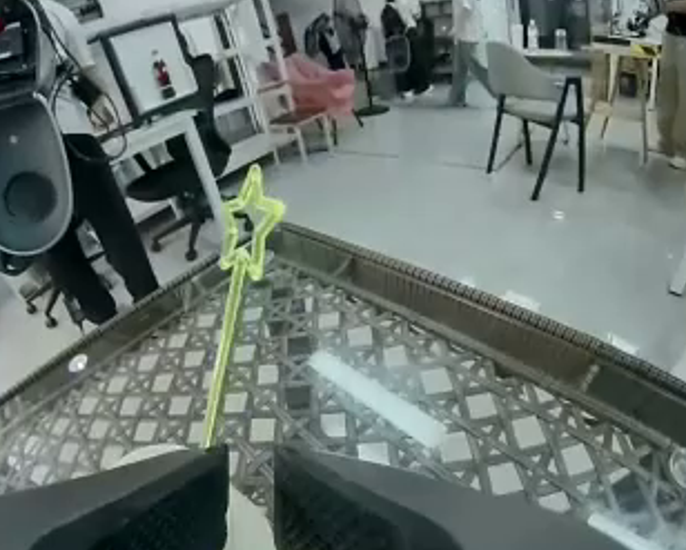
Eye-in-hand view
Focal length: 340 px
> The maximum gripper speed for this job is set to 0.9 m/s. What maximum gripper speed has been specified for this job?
0.9 m/s
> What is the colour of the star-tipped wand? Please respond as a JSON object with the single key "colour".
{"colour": "yellow-green"}
> For the spot at (446, 94) and the spot at (477, 428), which is farther from the camera?
the spot at (446, 94)
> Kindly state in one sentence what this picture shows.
The picture shows a gripper's view of a star-tipped wand over a lattice-patterned glass table in a room with chairs, desks and people.
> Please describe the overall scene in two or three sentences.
A gripper is positioned above a glass-topped table with a woven lattice pattern, and a yellow-green wand with a star-shaped tip extends in front of its jaws. Beyond the table is an indoor room with a pale floor, several chairs, a desk with a monitor and white shelving. Several people are partly visible around the room.
> Depth ordering question: the spot at (154, 234) in front of the person at pixel (110, 219) relative to the camera?
no
> How far does the camera sit from the spot at (361, 346)?
0.318 meters
